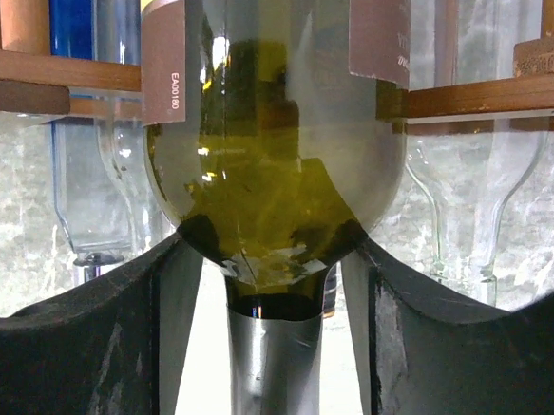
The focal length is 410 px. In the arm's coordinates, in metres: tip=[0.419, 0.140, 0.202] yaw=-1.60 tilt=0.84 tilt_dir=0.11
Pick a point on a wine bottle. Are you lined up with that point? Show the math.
Wine bottle: pixel (277, 149)
Where the gripper would land if it went straight down: (271, 236)
Offset right in the image: about 0.011 m
Offset up in the image: about 0.029 m
Image right, in the arm's axes = (cos(yaw), sin(yaw)) = (cos(-1.60), sin(-1.60)) = (-0.029, -1.000)
Image up, in the arm's axes = (-sin(yaw), cos(yaw)) = (1.000, -0.029)
Move = offset right * image right + offset up * image up = 0.011 * (-0.029, -1.000) + 0.029 * (1.000, -0.029) = (0.029, -0.012) m
Target = tip + move = (0.419, 0.140) + (0.029, -0.012) = (0.448, 0.128) m
Distance to move = sqrt(0.029^2 + (-0.012)^2) = 0.031 m
Lined up (within 0.02 m)? 0.031 >= 0.02, so no
